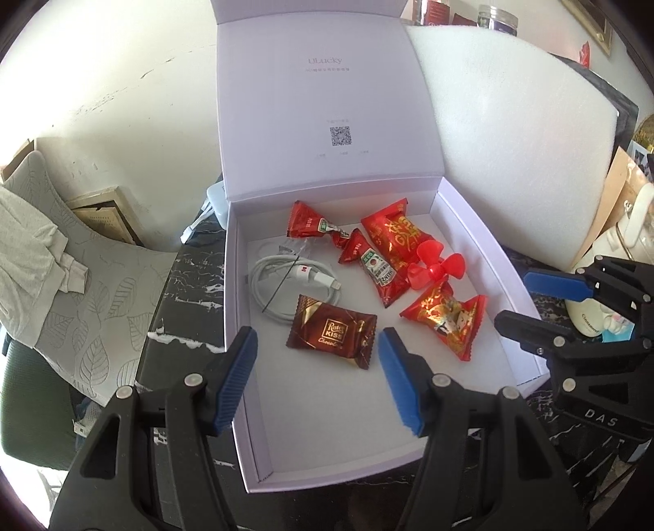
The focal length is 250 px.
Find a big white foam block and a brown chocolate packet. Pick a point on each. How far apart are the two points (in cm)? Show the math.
Big white foam block: at (511, 143), depth ≈ 17.8 cm
Brown chocolate packet: at (330, 335), depth ≈ 17.7 cm
Offset in the image plane ≈ 25.7 cm
Depth offset = 17.8 - 17.7 = 0.1 cm
Straight-line distance = sqrt(offset in the image plane^2 + depth offset^2) = sqrt(25.7^2 + 0.1^2) = 25.7 cm
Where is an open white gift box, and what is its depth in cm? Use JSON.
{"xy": [482, 228], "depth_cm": 19.2}
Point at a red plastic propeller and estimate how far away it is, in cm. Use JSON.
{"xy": [435, 265], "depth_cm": 20.0}
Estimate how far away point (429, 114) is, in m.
0.216
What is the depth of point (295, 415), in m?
0.156
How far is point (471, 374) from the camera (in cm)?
16.5
